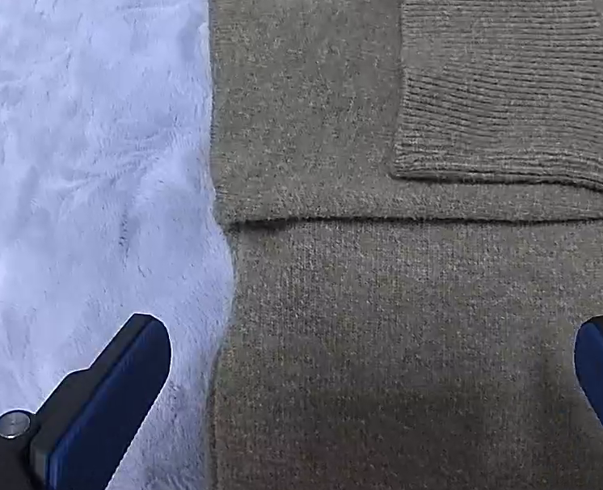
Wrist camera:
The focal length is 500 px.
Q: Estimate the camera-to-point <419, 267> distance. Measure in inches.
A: ~6.0 inches.
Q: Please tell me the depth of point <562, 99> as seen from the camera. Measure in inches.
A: ~5.7 inches.
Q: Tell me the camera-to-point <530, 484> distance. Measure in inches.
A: ~5.2 inches.
